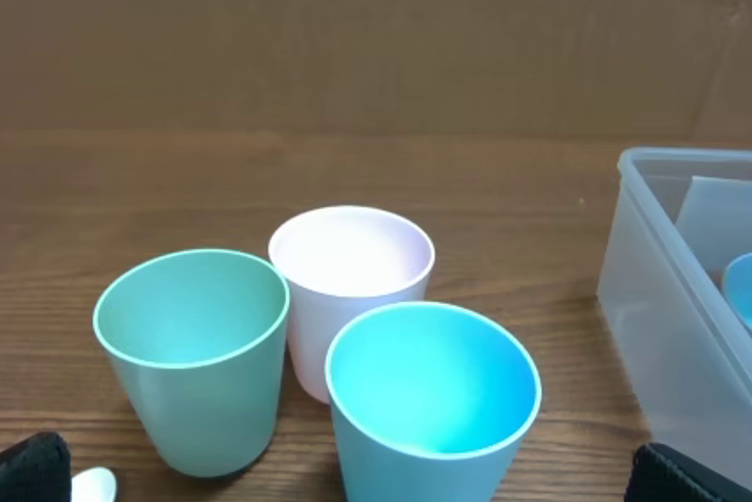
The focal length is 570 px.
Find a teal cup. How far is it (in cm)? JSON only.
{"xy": [190, 313], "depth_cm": 27.5}
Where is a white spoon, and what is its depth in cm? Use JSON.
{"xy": [93, 485], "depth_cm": 24.9}
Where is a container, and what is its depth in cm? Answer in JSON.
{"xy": [721, 408], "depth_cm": 21.7}
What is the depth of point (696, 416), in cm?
23.8
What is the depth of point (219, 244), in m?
0.418
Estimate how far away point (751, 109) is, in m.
0.584
